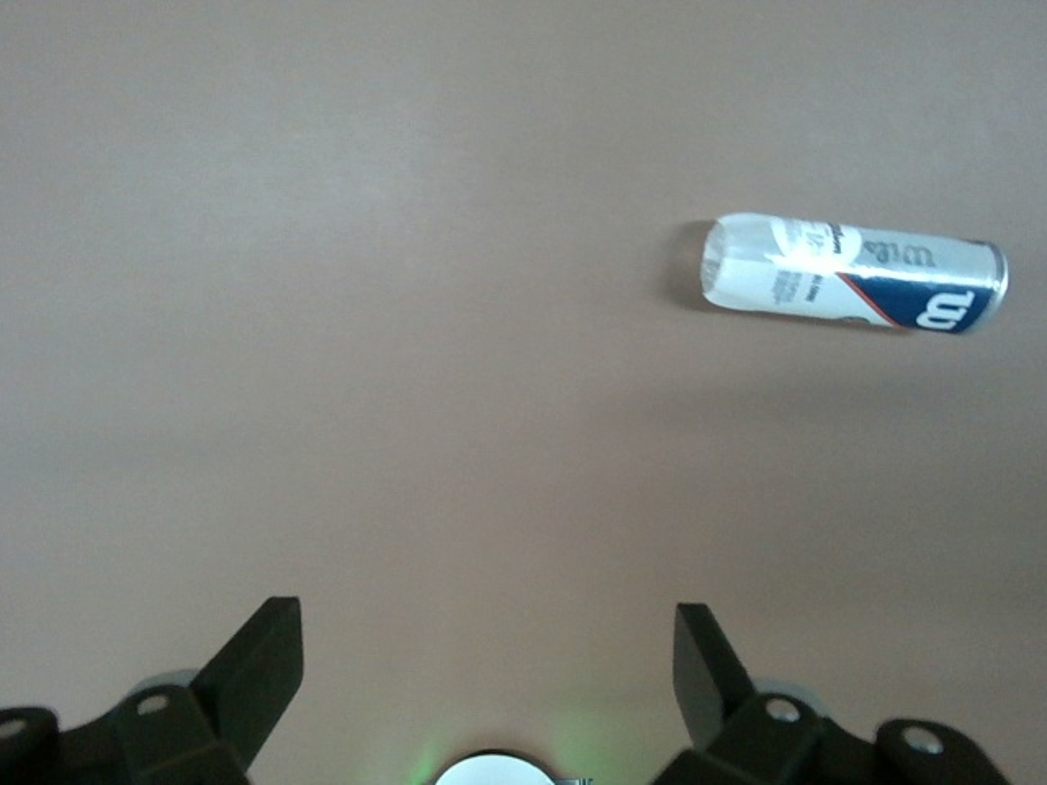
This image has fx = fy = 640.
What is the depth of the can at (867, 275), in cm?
47.2
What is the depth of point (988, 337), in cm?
55.7
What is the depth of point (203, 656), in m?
0.666
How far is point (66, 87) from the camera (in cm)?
52.1
